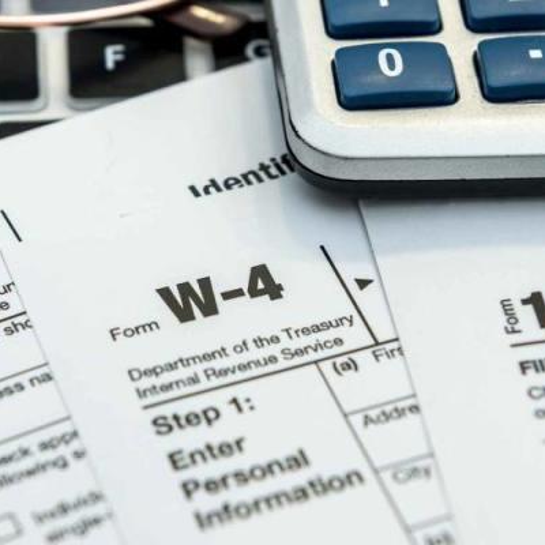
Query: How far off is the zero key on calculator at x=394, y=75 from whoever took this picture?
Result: around 226 mm
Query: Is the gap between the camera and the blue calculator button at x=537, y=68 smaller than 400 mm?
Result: yes
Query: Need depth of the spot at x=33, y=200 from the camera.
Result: around 230 mm
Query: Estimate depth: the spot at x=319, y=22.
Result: around 234 mm
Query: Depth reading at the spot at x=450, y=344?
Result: around 217 mm
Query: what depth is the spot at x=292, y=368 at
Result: around 216 mm
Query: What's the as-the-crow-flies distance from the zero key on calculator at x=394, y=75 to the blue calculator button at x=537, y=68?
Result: around 18 mm
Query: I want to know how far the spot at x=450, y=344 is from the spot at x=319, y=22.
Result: around 47 mm
